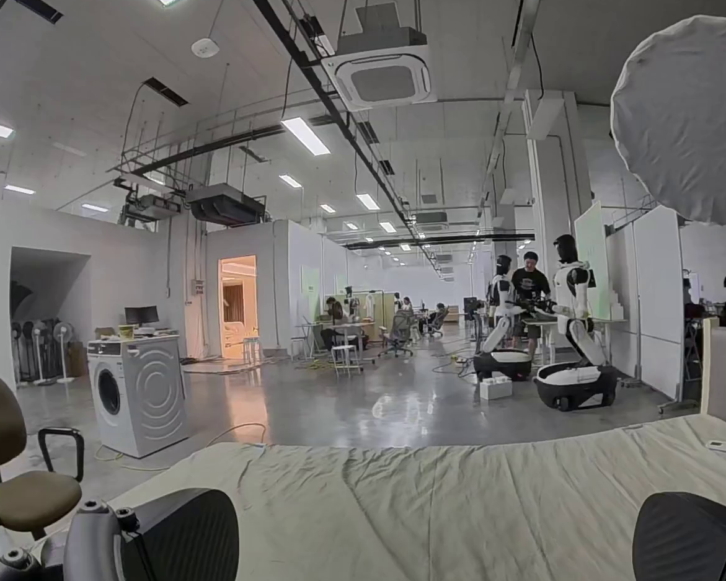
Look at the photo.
Query: Estimate the extra distance from the camera to the point at x=421, y=273 compared with the point at x=505, y=405. (Unit: meters) Number only.
Result: 4.66
Query: Estimate the extra distance from the camera to the point at x=389, y=310 compared with the point at x=604, y=76. (Unit: meters) Number only.
Result: 2.82
Query: Estimate the distance from the camera to the point at x=313, y=289. (Unit: meters) Number only.
Result: 8.01
Query: Let me know the depth of the point at x=457, y=241. (Unit: meters) Number only.
Result: 7.49
Query: Depth to the point at x=188, y=312, please. (Unit: meters) Number only.
Result: 7.18
